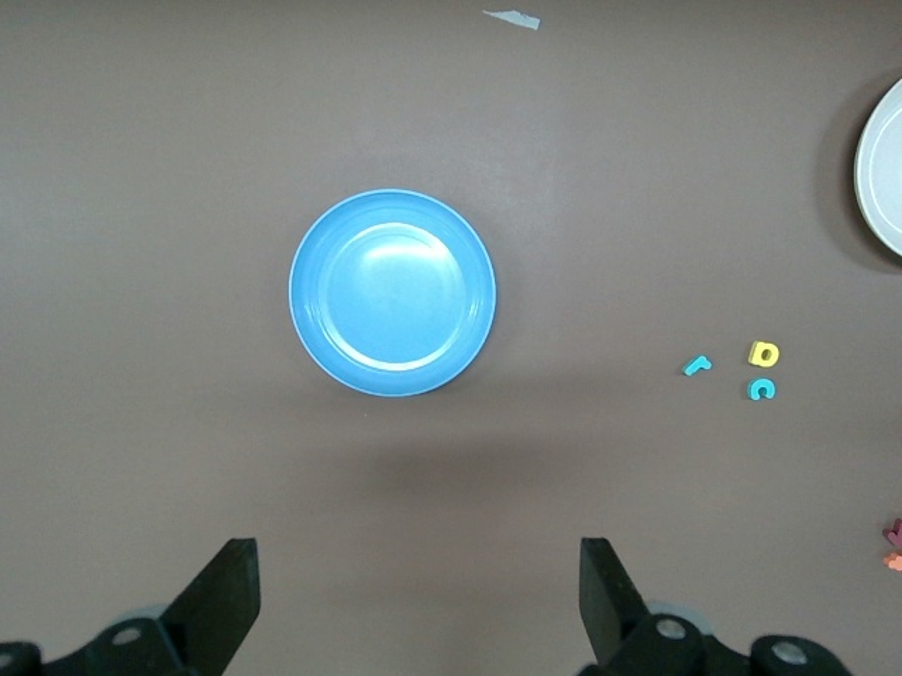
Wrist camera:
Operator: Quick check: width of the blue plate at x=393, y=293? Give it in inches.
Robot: 7.8 in.
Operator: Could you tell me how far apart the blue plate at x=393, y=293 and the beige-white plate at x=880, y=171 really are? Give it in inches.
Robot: 19.2 in.
